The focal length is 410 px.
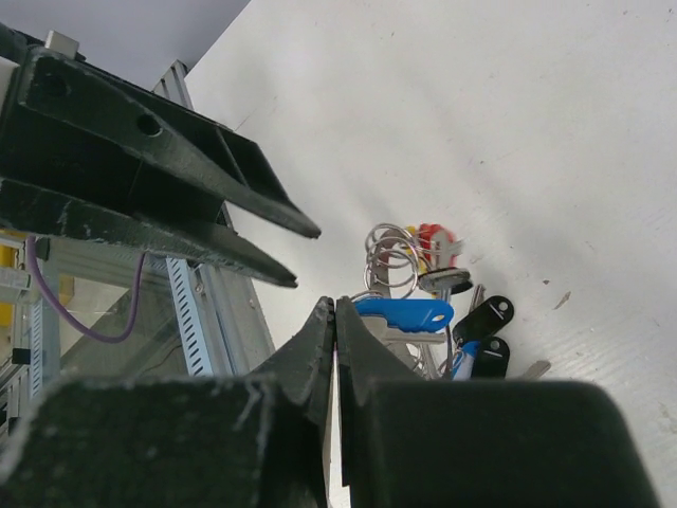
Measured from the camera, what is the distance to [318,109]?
46.5cm

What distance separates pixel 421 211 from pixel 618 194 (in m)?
0.141

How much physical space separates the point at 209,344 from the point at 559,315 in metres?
0.353

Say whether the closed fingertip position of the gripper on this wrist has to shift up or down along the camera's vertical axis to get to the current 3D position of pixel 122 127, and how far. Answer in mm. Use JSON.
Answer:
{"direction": "up", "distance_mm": 68}

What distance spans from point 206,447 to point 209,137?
0.626 feet

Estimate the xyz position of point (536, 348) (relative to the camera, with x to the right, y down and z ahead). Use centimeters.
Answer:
(13.2, 6.1, 27.4)

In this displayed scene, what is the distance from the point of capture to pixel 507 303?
11.47 inches

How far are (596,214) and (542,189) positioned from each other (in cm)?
4.0

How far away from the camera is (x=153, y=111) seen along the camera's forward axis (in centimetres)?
17.9

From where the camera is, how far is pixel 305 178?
446 millimetres

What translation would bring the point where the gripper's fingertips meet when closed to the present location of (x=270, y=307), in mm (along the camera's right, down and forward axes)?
(-70, 34, 271)

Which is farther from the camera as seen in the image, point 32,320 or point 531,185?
point 32,320

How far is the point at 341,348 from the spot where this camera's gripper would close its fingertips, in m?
0.053

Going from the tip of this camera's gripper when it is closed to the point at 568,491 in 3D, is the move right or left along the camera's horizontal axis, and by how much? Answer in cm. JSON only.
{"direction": "right", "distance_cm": 1.8}

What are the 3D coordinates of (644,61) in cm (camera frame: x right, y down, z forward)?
(21.4, -13.7, 28.6)

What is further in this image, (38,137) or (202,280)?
(202,280)

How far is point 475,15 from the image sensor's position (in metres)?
0.379

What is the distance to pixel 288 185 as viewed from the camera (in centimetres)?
45.8

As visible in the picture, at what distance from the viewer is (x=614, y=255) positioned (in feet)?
0.865

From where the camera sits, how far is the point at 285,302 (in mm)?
411

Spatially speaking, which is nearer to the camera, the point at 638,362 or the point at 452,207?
the point at 638,362

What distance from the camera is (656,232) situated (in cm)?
25.4

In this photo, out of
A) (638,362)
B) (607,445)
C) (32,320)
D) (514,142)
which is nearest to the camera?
(607,445)

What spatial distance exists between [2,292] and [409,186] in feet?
2.483

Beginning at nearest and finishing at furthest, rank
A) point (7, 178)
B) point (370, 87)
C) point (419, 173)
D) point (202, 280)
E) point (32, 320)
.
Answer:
point (7, 178)
point (419, 173)
point (370, 87)
point (202, 280)
point (32, 320)

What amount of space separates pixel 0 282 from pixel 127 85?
745 millimetres

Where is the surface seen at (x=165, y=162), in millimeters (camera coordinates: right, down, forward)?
(-71, -38, 166)
